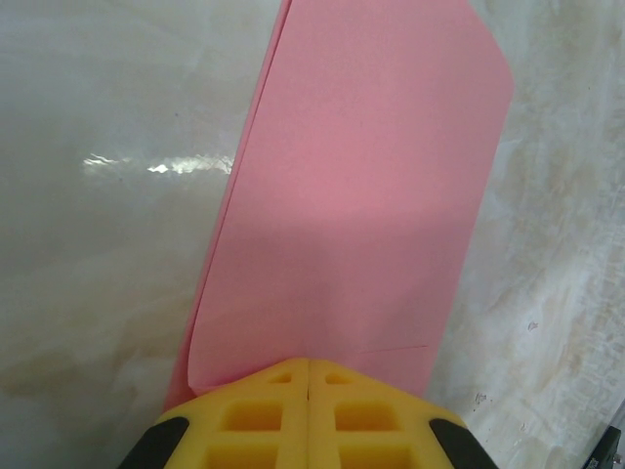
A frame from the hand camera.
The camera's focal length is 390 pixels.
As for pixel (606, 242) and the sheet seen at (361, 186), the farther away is pixel (606, 242).
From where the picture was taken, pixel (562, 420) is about 0.28 metres away.
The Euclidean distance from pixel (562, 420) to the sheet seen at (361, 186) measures 0.29 metres.
